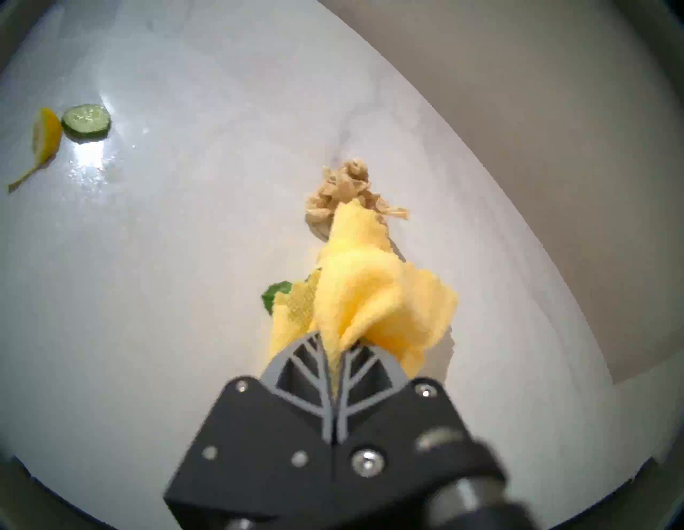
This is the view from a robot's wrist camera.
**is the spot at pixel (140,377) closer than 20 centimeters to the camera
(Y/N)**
Y

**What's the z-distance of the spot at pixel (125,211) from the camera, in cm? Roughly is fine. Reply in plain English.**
In this image, the depth of the spot at pixel (125,211) is roughly 11 centimeters.

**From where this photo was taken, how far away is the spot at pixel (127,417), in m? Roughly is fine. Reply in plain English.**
Seen from the camera, the spot at pixel (127,417) lies at a depth of 0.07 meters.

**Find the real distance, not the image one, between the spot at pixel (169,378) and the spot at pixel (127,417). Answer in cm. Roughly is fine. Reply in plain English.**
Measured in 3D, the distance from the spot at pixel (169,378) to the spot at pixel (127,417) is 2 centimeters.

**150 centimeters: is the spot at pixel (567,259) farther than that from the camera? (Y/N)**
N

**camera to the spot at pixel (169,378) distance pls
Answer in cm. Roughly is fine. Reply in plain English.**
The estimated depth of the spot at pixel (169,378) from the camera is 9 centimeters.

